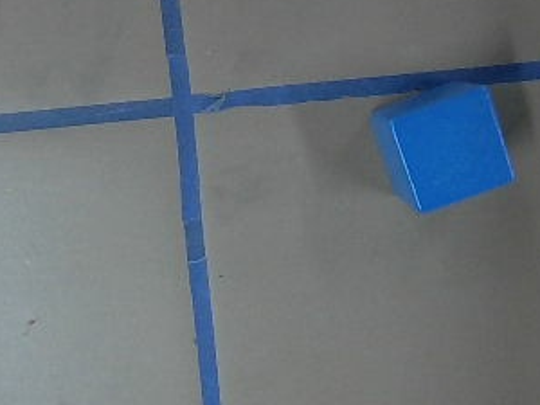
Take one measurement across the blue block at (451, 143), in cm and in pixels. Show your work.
True span ≈ 5.6 cm
Edge pixels: (388, 166), (500, 126)
Span in the image = √((500 - 388)² + (166 - 126)²) = 119 px
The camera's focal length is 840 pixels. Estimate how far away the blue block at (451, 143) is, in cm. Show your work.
Depth = focal length × true span / span in the image = 840 × 5.6 / 119 = 39.5 cm
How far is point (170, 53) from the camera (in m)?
0.43
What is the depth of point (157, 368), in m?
0.46
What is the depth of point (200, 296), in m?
0.46
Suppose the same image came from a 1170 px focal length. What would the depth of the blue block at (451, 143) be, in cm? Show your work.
Depth = focal length × true span / span in the image = 1170 × 5.6 / 119 = 55.1 cm
